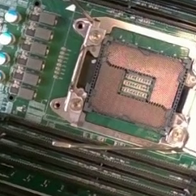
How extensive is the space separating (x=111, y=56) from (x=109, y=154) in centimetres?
6.6

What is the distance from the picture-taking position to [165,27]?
0.216m

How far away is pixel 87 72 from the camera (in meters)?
0.217

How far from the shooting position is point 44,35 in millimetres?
210

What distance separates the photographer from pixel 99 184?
22.2cm

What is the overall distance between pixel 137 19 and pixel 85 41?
0.038 meters

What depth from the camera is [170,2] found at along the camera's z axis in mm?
210

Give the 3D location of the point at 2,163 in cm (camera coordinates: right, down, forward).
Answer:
(-6.6, 4.5, 21.6)

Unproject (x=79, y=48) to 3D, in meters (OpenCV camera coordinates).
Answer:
(-0.013, -0.034, 0.216)

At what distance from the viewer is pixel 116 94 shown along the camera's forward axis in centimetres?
21.7

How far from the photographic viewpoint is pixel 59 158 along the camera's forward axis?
0.221 meters

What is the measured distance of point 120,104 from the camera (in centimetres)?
21.7

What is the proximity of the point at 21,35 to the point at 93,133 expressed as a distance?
0.084 metres

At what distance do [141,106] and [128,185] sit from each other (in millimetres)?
55

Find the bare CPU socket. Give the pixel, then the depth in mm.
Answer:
(135, 84), 217 mm
